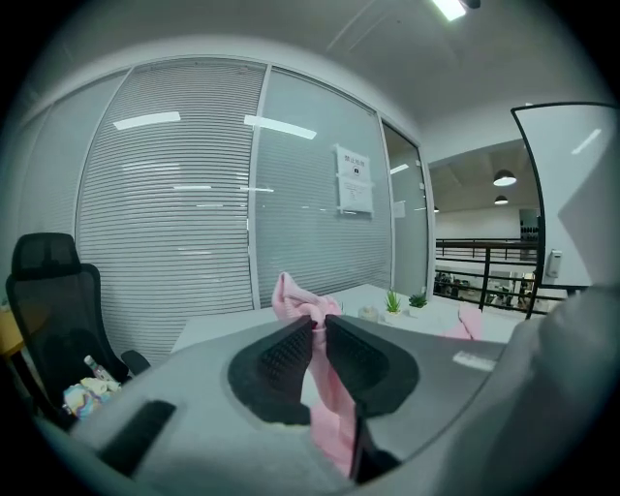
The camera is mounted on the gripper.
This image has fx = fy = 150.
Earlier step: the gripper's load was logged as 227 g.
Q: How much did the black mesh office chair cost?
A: The photo can't tell me what the chair cost.
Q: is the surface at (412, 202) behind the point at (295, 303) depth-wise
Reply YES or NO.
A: YES
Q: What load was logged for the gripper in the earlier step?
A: 227 g
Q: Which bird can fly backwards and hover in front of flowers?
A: The hummingbird
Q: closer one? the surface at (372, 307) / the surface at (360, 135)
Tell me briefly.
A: Should be the surface at (372, 307).
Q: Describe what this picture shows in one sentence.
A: A black gripper holds a pink cloth above a pale table in a glass-walled office, with small green plants on the table and a black mesh chair to the left.
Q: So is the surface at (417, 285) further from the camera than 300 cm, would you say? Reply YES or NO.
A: NO
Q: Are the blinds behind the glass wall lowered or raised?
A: Lowered
